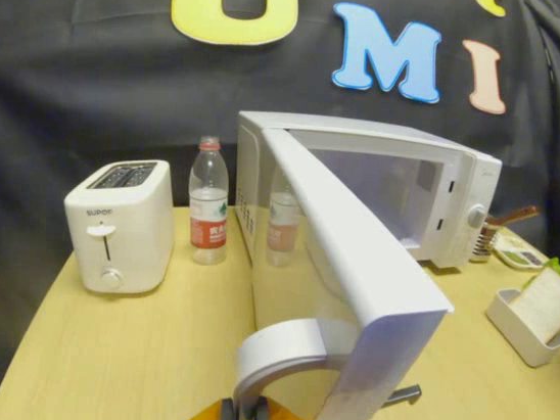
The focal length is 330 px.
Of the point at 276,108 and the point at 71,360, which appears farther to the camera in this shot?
the point at 276,108

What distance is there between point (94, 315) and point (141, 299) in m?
0.077

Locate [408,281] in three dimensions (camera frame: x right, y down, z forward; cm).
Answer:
(4.5, 2.6, 10.6)

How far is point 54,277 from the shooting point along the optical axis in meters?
0.710

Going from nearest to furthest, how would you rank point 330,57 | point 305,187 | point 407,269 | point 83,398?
point 407,269 → point 305,187 → point 83,398 → point 330,57

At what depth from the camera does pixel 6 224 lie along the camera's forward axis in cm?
61.6

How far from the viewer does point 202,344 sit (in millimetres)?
364

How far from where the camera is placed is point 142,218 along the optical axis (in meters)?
0.401

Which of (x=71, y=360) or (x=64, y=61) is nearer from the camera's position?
(x=71, y=360)

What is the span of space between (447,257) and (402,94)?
0.554m

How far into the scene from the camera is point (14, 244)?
639mm

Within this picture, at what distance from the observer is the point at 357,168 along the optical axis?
25.42 inches

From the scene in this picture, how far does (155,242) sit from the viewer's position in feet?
1.434

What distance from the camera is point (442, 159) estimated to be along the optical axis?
0.512 meters

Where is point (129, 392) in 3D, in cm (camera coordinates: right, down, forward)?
(-15.9, 21.7, 26.9)

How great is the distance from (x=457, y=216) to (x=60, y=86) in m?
0.875

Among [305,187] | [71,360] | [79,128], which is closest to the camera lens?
[305,187]

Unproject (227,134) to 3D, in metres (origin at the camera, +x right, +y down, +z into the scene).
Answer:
(-0.119, -0.206, 0.750)

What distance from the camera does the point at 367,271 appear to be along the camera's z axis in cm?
11.0

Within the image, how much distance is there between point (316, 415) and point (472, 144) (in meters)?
1.104

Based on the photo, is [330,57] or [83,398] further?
[330,57]

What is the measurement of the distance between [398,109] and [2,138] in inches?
40.62

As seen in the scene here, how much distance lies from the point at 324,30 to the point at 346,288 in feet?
2.799
